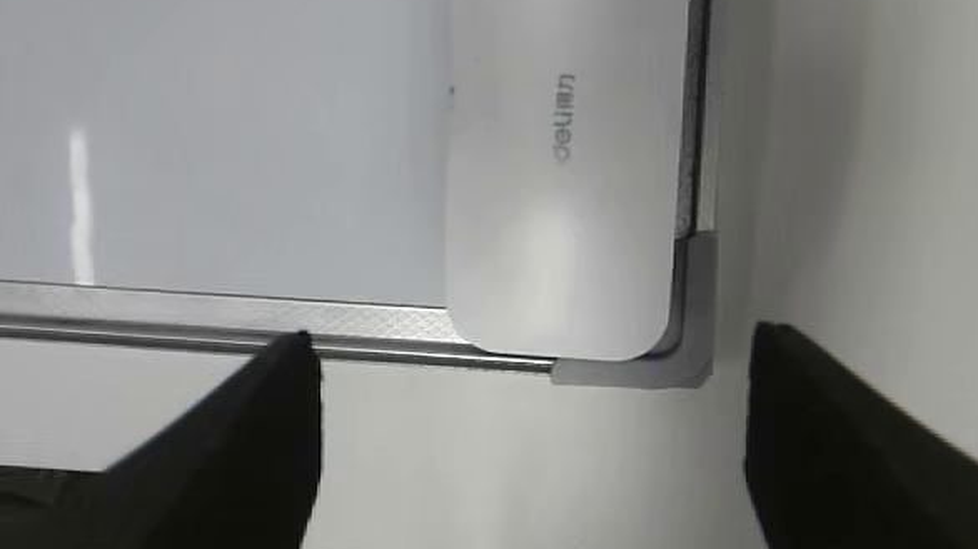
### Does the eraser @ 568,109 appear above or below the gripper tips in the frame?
The eraser @ 568,109 appears above the gripper tips in the frame.

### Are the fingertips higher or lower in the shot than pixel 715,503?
In the shot, the fingertips appear higher than pixel 715,503.

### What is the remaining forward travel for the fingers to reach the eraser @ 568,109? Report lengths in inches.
4.4 in in the pointing direction.

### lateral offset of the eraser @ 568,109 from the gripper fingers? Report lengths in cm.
About 1.2 cm to the right.

